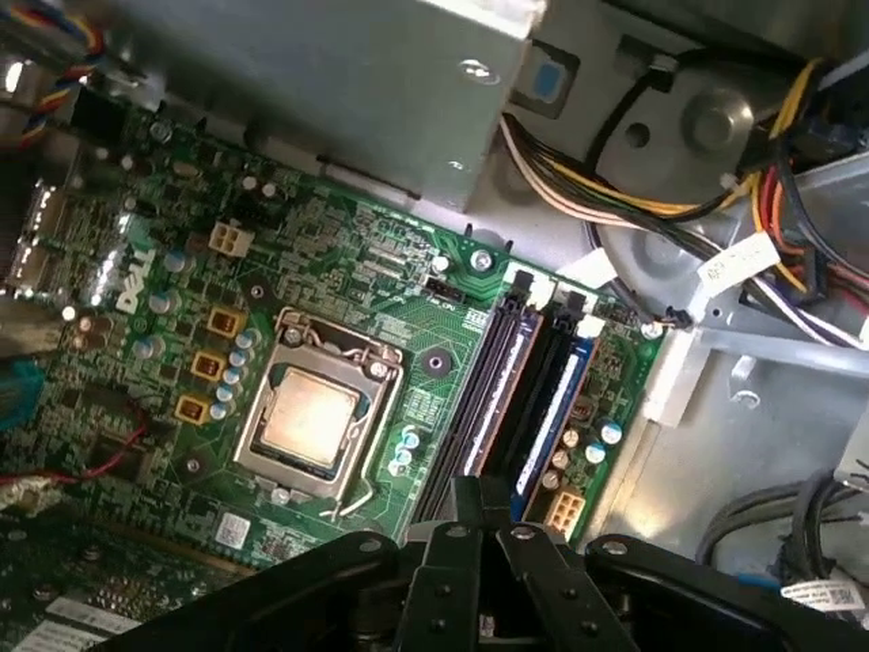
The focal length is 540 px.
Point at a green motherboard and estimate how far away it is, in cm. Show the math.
Location: (194, 258)
Endpoints: (233, 562), (374, 203)
Apparent span = √((374 − 233)² + (562 − 203)²) = 386 px
Real span ≈ 15.5 cm
Depth = focal length × real span / apparent span = 540 × 15.5 / 386 = 21.7 cm
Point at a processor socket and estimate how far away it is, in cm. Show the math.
Location: (330, 383)
Endpoints: (289, 486), (348, 328)
Apparent span = √((348 − 289)² + (486 − 328)²) = 169 px
Real span ≈ 6.6 cm
Depth = focal length × real span / apparent span = 540 × 6.6 / 169 = 21.1 cm
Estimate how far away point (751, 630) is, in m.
0.082
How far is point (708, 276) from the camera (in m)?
0.187
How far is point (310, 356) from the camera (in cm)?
20.6
